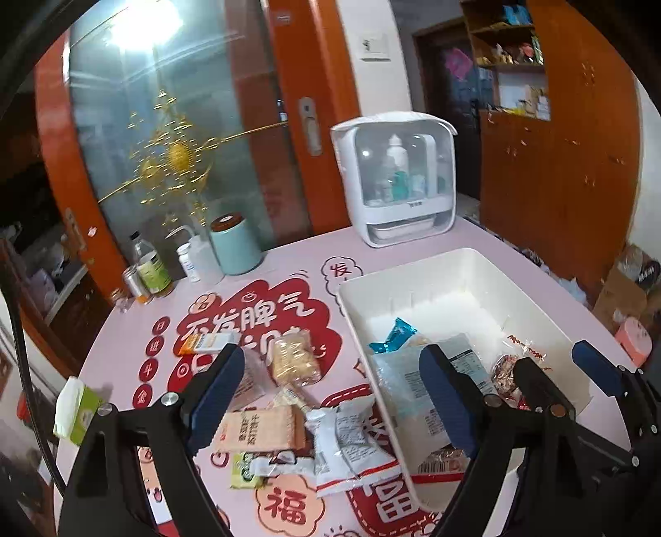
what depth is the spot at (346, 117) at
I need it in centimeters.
Close to 55.7 centimeters.
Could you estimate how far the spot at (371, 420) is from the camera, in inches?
Depth: 11.1 inches.
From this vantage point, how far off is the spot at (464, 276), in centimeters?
The camera is 40.6 centimeters from the spot at (464, 276).
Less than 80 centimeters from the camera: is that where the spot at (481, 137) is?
No
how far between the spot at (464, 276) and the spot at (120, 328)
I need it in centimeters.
Best guess: 84.6 centimeters.
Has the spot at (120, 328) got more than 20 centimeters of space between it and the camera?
Yes
